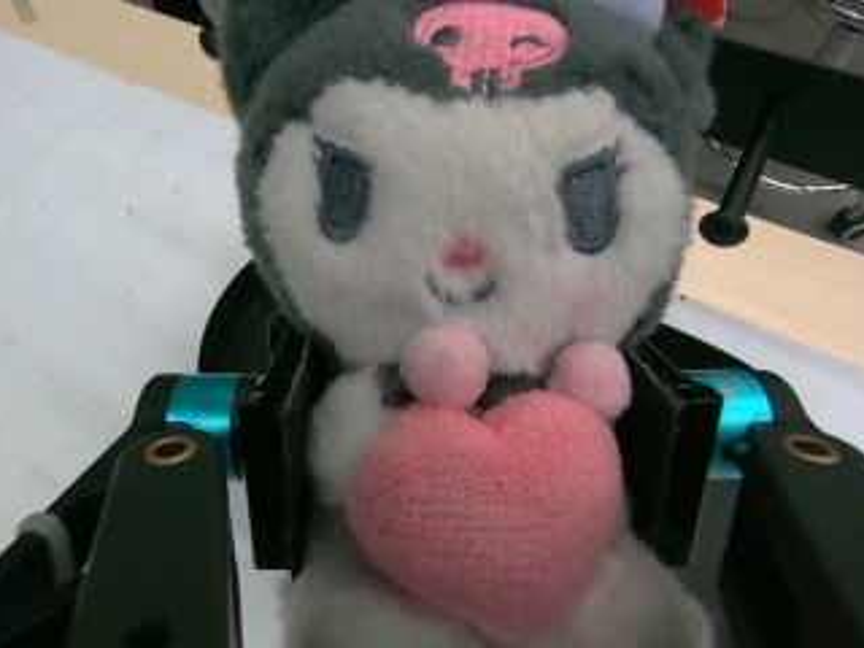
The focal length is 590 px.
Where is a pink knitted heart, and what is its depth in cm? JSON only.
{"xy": [487, 500], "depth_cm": 4.8}
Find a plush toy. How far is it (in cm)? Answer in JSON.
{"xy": [471, 128], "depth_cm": 5.4}
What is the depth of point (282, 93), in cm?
6.2
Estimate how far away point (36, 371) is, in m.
0.322
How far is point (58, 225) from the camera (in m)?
0.369
